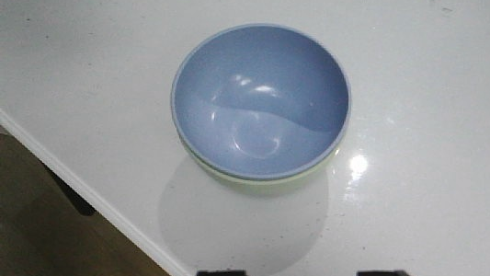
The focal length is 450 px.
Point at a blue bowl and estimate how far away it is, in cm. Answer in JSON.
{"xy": [260, 93], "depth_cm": 40.1}
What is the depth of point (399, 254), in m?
0.36
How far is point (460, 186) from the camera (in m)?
0.39
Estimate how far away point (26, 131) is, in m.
0.41
